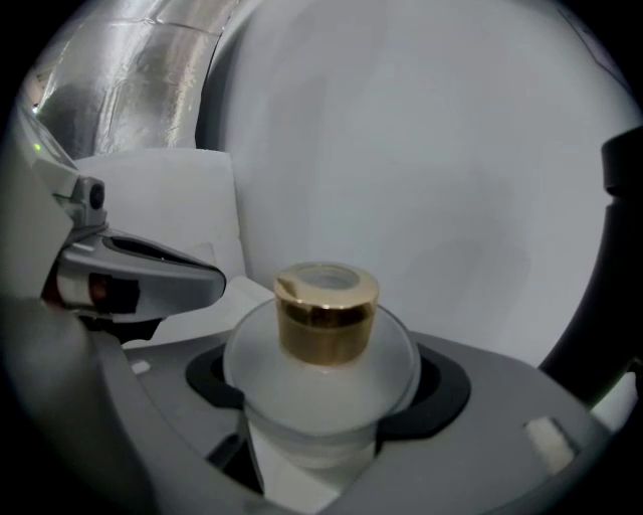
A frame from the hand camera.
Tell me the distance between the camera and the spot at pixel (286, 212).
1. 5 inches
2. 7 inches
2
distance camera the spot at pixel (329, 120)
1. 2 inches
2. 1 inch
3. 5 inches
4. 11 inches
3
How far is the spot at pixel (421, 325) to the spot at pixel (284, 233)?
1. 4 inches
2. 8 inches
2
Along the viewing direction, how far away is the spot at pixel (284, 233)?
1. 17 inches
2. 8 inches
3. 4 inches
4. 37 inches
2
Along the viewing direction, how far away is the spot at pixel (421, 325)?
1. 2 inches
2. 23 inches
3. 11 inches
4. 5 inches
4
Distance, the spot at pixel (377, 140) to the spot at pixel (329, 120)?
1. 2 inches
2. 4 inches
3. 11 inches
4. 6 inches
1
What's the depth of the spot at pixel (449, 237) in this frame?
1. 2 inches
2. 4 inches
2
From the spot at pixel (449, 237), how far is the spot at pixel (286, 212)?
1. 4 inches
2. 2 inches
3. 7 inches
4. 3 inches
3
